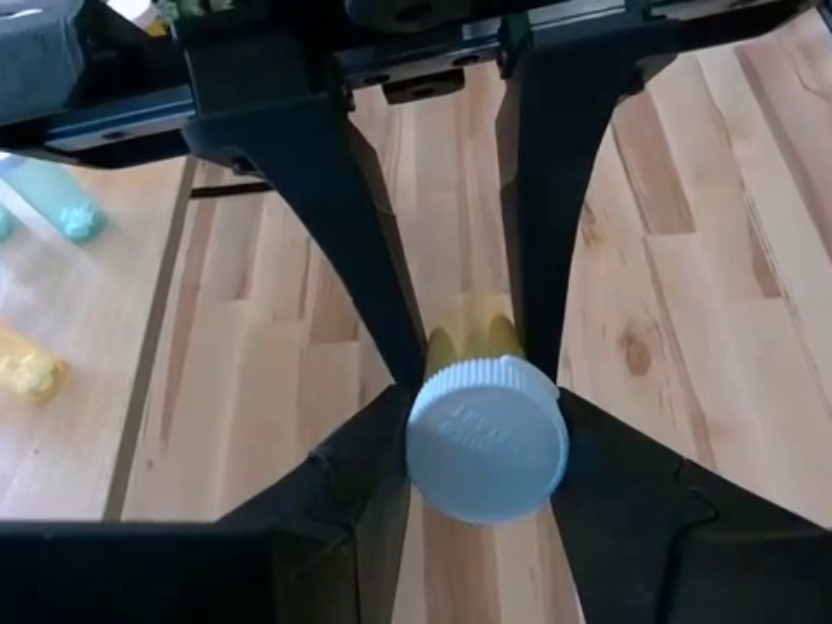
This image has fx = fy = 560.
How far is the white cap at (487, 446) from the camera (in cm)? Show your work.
Real size ~ 2.7 cm
Endpoints: (477, 359), (496, 523)
Size in pixels = sqrt((496 - 477)**2 + (523 - 359)**2) = 165 px
Depth = focal length * real size / size in pixels = 560 * 2.7 / 165 = 9.2 cm
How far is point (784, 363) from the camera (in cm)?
37.9
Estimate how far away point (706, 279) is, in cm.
41.6
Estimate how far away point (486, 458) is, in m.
0.09
